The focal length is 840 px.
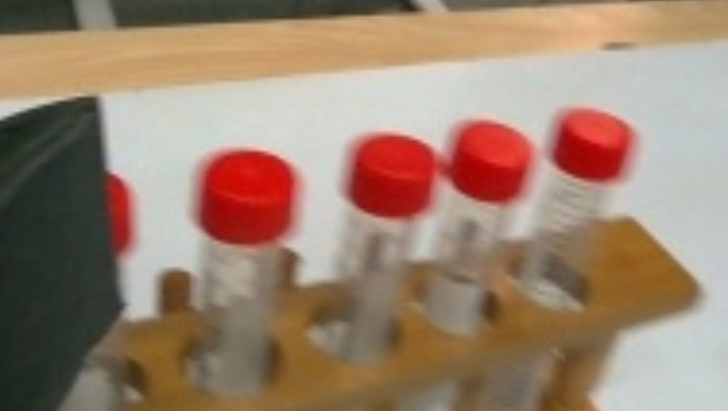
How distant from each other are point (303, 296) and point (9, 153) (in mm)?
139

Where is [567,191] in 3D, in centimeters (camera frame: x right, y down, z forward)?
(5.2, -0.4, 21.4)

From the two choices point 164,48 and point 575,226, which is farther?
point 164,48

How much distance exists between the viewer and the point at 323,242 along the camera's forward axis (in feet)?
1.173

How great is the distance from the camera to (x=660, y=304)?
236 mm

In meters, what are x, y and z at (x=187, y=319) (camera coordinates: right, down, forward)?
(-0.041, 0.026, 0.203)

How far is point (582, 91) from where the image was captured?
0.496m

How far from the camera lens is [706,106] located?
50.7 centimetres

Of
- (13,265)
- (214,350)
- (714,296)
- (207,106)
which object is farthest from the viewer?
(207,106)

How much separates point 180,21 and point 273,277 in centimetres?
163.1

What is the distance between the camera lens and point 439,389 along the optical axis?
0.758ft

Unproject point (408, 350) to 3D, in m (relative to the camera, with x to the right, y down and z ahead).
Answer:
(0.011, 0.034, 0.207)

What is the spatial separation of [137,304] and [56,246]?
0.241m

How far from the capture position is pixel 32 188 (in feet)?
0.258

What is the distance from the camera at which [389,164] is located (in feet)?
0.603

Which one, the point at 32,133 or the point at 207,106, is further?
the point at 207,106

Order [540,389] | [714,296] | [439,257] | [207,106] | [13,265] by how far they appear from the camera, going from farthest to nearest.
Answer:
[207,106]
[714,296]
[540,389]
[439,257]
[13,265]

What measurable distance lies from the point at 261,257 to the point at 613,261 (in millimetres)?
116

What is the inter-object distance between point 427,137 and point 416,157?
0.247 meters

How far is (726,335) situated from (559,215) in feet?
0.576

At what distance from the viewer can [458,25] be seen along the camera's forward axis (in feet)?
1.923

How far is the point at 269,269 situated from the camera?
7.11 inches
